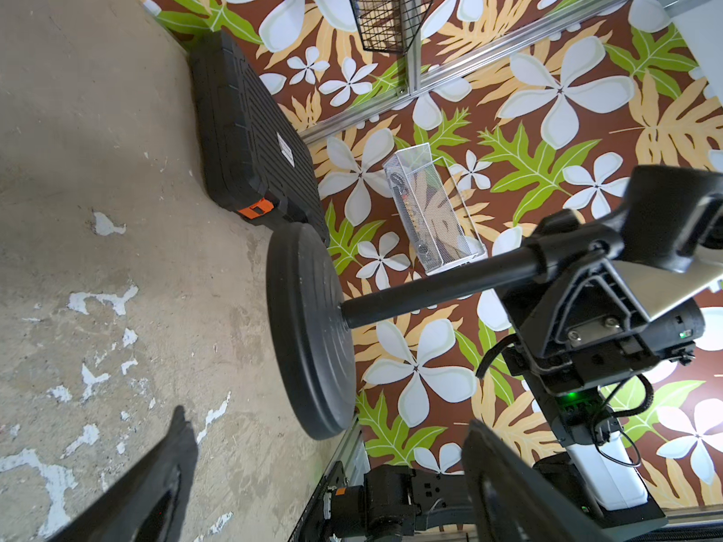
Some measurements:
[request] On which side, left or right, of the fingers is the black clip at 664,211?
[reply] Right
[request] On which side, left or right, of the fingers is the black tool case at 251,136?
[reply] Left
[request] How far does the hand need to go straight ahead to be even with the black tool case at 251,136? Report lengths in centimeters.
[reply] Approx. 42.3 centimeters
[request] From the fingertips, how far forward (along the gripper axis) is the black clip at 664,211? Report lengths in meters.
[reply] Approx. 0.086 meters
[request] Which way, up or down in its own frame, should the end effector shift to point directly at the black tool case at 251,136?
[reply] Up
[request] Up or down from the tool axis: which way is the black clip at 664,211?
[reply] Up
